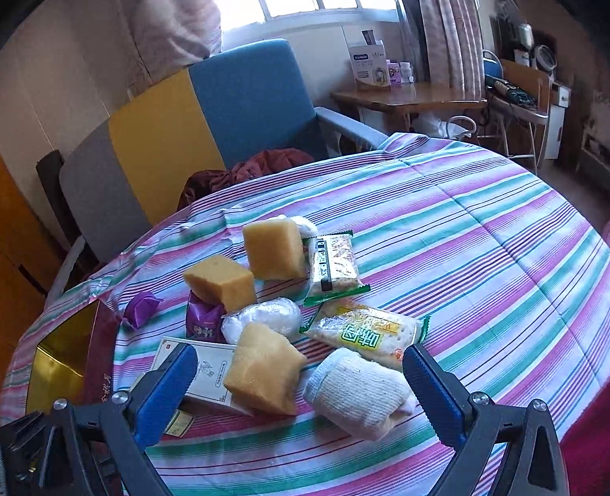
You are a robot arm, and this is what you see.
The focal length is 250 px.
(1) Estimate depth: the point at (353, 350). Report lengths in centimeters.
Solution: ~18.9 centimeters
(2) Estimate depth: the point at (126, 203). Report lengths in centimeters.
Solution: ~78.8 centimeters
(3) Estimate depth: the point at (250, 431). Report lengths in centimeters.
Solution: ~16.6 centimeters
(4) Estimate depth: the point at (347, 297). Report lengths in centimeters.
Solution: ~23.0 centimeters
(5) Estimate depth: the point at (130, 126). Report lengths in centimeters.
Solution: ~67.2 centimeters
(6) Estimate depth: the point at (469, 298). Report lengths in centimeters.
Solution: ~20.8 centimeters
